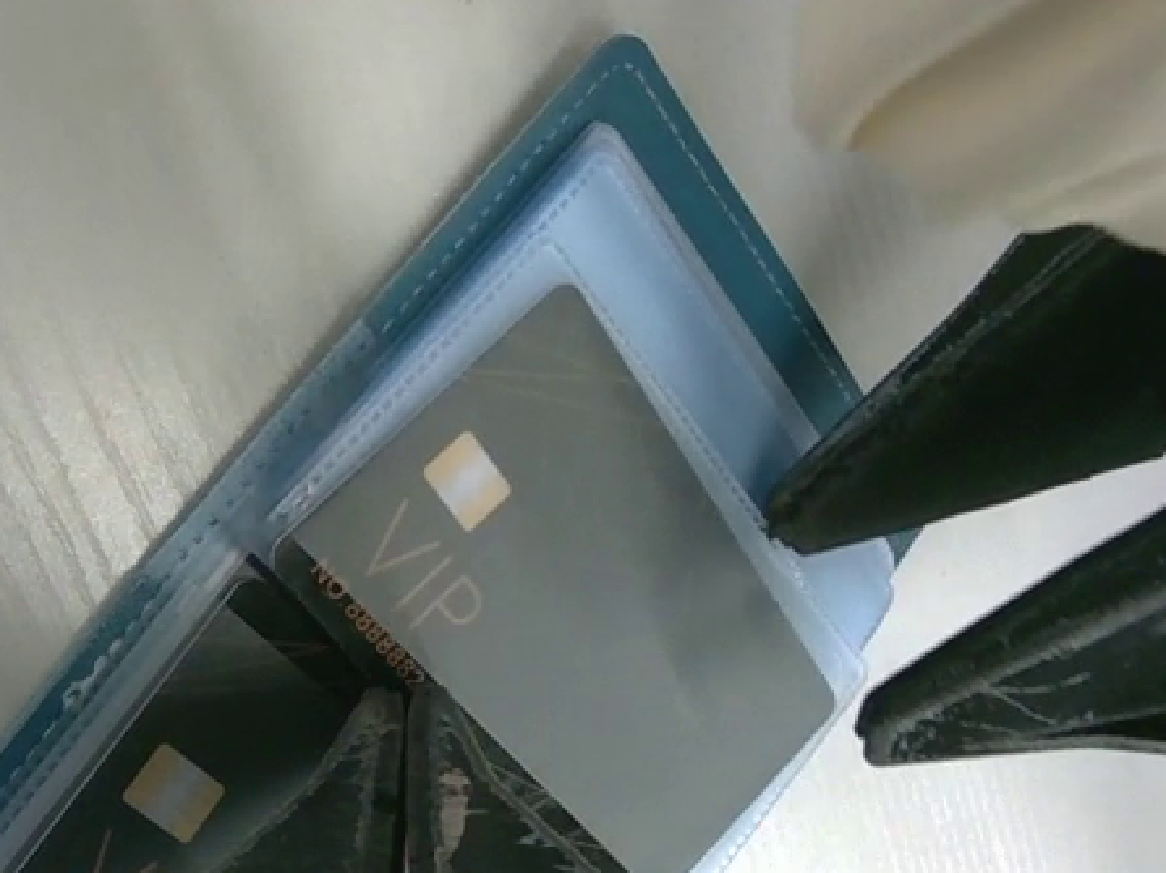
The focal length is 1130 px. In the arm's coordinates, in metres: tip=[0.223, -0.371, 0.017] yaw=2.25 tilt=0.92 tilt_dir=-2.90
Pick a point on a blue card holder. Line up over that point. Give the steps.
Blue card holder: at (607, 215)
Where the gripper would land: (374, 703)
Offset right in the image ~ 0.032 m
Offset up in the image ~ 0.068 m
Image right, in the arm's axes = (cos(yaw), sin(yaw)) = (cos(2.25), sin(2.25)) = (-0.628, 0.778)
Image up, in the arm's axes = (-sin(yaw), cos(yaw)) = (-0.778, -0.628)
Move = offset right * image right + offset up * image up = 0.032 * (-0.628, 0.778) + 0.068 * (-0.778, -0.628) = (-0.073, -0.018) m
New position = tip + move = (0.223, -0.371) + (-0.073, -0.018) = (0.150, -0.389) m
Distance to move = sqrt((-0.073)**2 + (-0.018)**2) = 0.075 m
Already lined up (within 0.02 m)? 0.075 >= 0.02, so no
